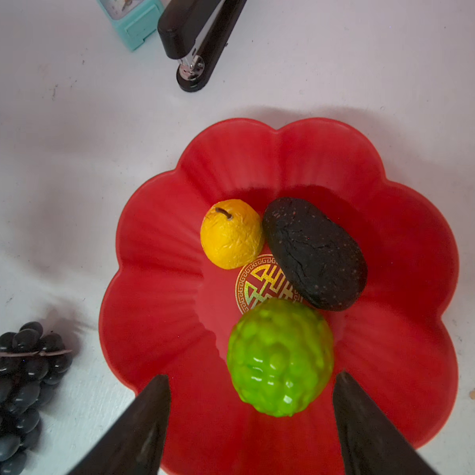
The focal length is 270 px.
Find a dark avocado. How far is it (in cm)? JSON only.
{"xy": [315, 251], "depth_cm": 17.7}
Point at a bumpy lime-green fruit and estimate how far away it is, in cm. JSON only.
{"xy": [281, 337], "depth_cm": 16.0}
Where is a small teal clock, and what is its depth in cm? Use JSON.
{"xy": [125, 18], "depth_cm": 28.8}
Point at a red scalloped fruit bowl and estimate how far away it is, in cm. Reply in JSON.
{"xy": [170, 314], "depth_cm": 23.7}
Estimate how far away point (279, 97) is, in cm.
26.6
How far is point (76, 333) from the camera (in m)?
0.269
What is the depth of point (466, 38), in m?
0.238
